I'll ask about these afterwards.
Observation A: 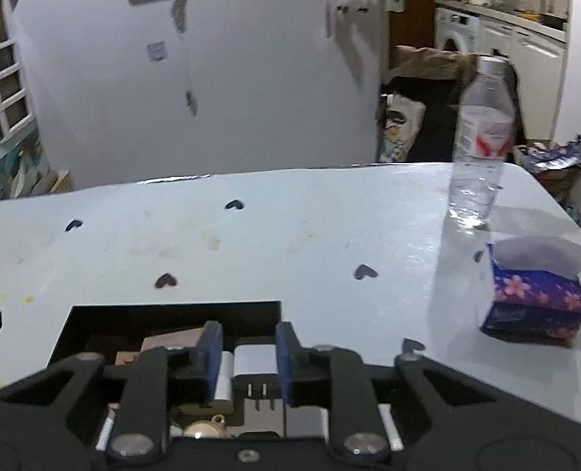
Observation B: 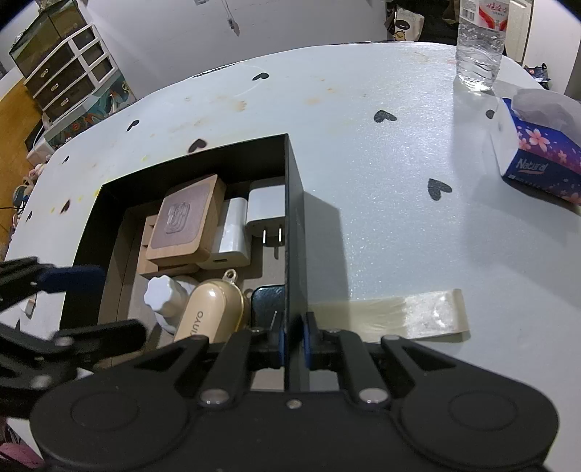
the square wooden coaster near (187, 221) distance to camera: 20.0 cm
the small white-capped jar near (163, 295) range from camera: 18.3 cm
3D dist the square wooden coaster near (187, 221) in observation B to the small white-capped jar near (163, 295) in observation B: 6.0 cm
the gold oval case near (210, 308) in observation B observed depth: 16.8 cm
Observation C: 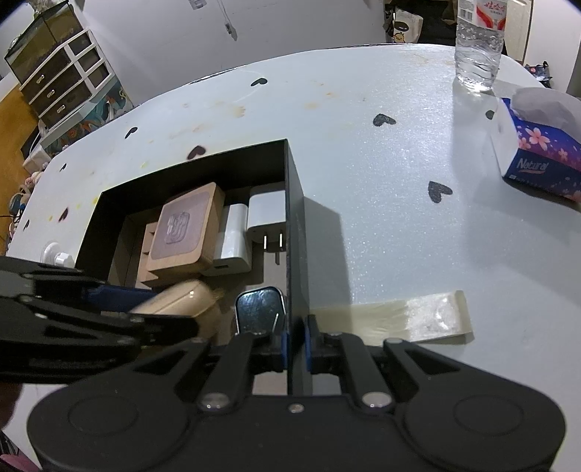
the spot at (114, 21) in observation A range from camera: 97.0 cm
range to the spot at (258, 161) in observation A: 128.3 cm
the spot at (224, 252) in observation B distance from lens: 19.8 cm
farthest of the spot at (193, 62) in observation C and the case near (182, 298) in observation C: the spot at (193, 62) in observation C
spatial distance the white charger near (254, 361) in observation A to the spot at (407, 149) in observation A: 100.1 cm
